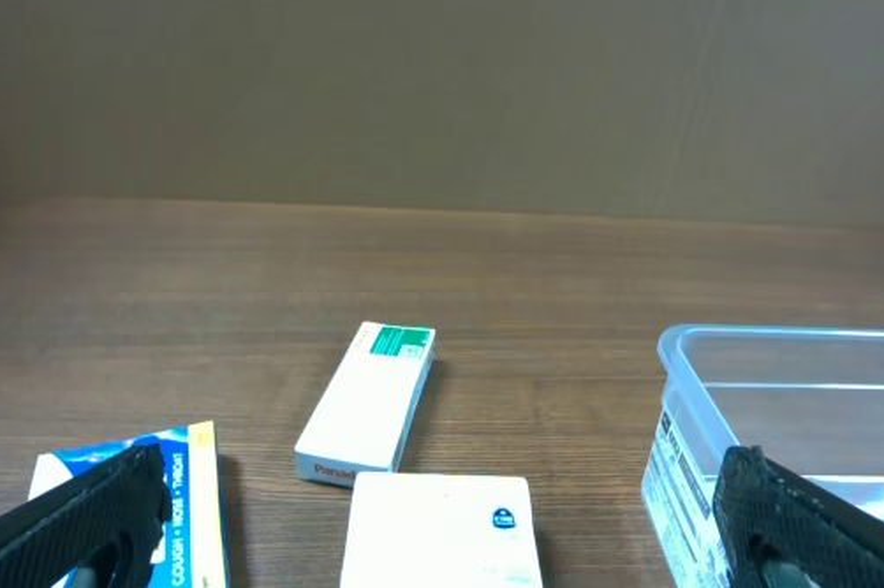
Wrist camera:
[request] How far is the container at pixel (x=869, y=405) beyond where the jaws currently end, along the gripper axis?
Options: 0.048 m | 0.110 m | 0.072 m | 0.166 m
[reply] 0.166 m
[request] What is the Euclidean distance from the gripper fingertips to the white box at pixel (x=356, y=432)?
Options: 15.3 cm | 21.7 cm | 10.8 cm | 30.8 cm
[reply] 21.7 cm
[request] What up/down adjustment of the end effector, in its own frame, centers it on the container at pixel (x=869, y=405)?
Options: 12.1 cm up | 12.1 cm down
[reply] 12.1 cm down
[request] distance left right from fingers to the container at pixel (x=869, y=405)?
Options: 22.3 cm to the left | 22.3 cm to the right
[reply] 22.3 cm to the right
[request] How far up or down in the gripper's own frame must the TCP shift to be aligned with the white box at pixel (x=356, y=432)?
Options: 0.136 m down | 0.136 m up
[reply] 0.136 m down
